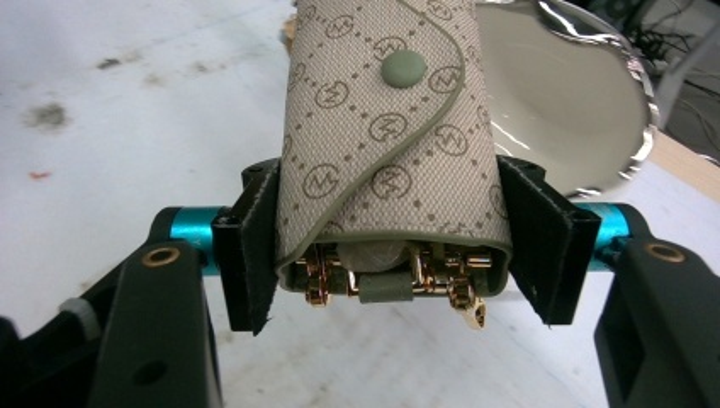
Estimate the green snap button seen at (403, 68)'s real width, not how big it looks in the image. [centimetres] 1.0cm
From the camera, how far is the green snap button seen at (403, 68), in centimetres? 8.8cm
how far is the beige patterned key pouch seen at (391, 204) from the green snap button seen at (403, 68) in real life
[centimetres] 3.4cm
